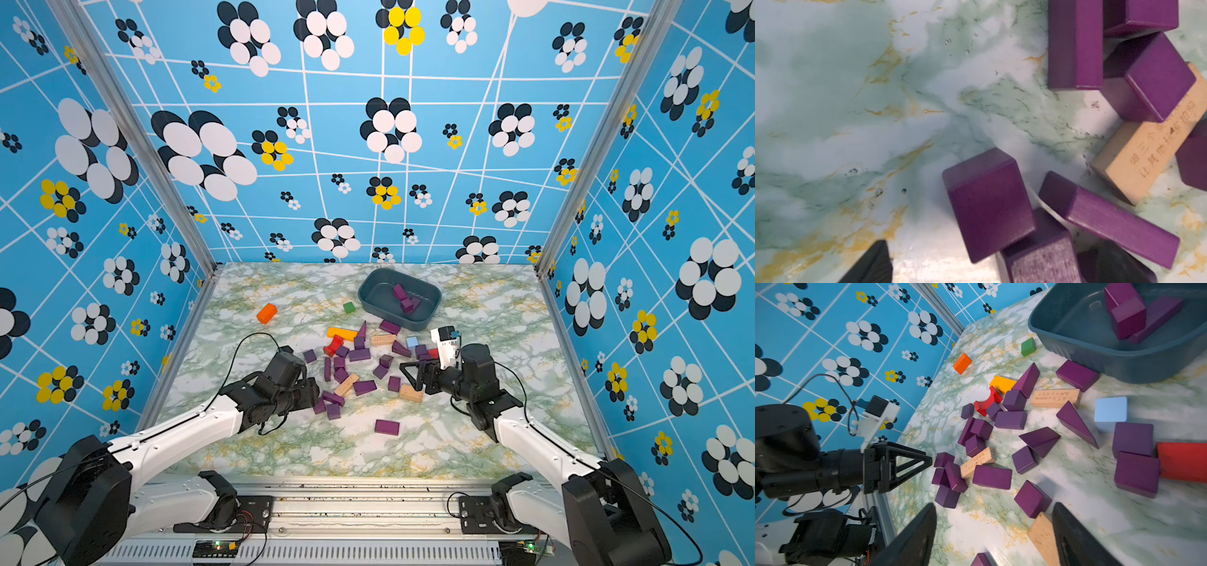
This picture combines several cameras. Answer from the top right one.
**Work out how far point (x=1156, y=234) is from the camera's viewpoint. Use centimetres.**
About 14.4 centimetres.

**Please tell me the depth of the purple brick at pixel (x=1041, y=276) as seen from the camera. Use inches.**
About 5.2 inches.

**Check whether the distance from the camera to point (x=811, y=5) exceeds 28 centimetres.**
No.

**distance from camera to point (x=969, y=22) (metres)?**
About 0.142 metres.

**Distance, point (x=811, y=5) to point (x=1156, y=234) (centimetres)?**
About 18.3 centimetres.

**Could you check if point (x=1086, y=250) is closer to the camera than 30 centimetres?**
Yes.

